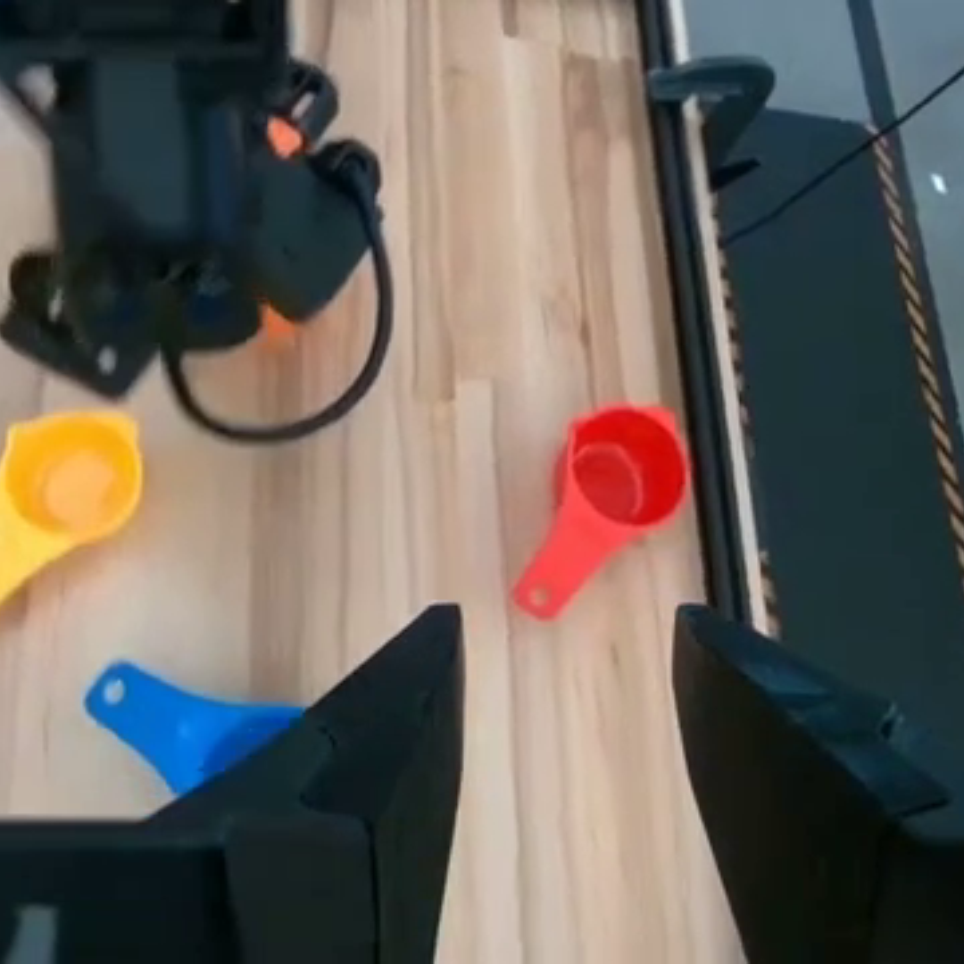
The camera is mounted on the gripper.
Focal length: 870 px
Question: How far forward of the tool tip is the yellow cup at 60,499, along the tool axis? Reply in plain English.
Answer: The axial distance from the jaws to the yellow cup at 60,499 is 0.323 m.

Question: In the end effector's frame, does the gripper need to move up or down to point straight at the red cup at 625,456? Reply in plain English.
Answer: In gripper coordinates, pointing straight at the red cup at 625,456 requires the gripper to move down.

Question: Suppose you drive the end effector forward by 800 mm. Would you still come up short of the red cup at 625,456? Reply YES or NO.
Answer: NO.

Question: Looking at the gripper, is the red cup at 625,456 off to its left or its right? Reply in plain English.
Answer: Relative to the gripper, the red cup at 625,456 is on the right.

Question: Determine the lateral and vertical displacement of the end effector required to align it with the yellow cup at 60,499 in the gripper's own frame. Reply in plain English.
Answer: To center the yellow cup at 60,499 on the tool axis, the gripper moves 0.238 m to the left and 0.109 m down.

